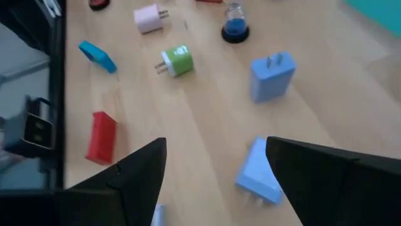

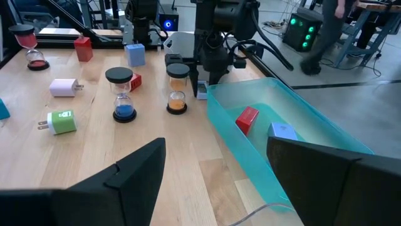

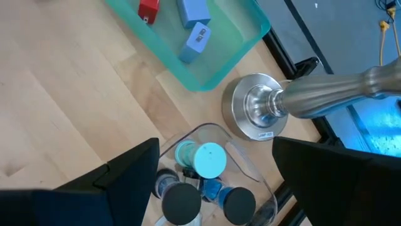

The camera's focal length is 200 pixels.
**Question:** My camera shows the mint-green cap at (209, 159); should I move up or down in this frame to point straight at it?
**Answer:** down

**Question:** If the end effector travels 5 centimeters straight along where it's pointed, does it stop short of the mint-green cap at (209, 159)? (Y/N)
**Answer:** Y

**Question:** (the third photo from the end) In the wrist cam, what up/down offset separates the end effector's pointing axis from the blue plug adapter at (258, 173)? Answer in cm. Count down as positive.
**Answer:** +7.4

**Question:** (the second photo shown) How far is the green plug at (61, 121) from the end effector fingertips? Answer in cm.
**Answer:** 34.5

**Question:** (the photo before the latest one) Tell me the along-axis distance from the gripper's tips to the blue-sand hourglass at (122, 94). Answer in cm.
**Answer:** 27.2

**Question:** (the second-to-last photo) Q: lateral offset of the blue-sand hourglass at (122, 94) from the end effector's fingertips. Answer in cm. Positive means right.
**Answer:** -15.6

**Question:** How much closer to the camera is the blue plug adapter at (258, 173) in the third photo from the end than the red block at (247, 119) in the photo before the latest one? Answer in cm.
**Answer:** 17.3

